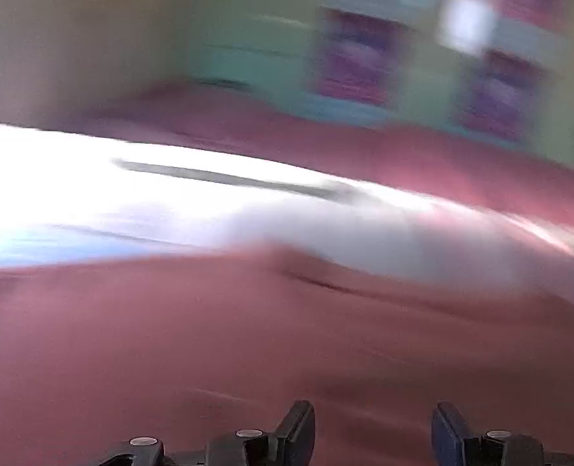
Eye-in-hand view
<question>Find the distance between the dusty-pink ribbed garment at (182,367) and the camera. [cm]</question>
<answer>21.5 cm</answer>
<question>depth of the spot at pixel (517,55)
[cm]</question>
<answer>223.2 cm</answer>
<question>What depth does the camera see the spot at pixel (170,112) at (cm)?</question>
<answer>155.1 cm</answer>
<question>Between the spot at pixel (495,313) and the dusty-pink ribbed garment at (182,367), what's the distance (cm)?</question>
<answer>20.0 cm</answer>
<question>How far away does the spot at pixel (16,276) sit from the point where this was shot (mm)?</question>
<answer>254 mm</answer>
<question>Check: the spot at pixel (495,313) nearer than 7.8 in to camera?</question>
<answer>no</answer>
